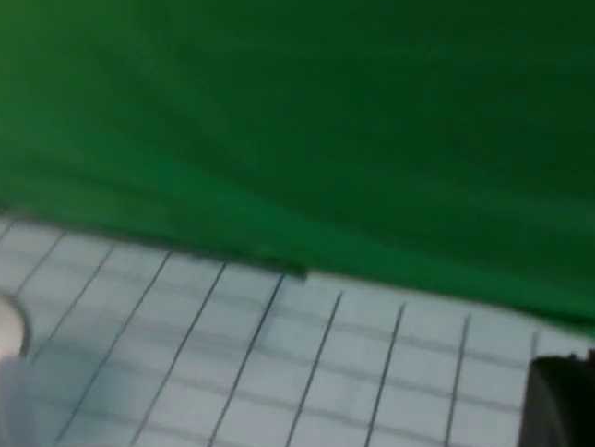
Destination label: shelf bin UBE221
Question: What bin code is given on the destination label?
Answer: UBE221

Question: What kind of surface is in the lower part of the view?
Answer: A pale, tile-like surface

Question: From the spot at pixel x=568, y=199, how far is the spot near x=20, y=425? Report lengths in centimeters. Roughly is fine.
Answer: 38

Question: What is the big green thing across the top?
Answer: It looks like a sheet of green cloth or a similar green covering.

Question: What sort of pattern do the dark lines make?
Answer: A grid

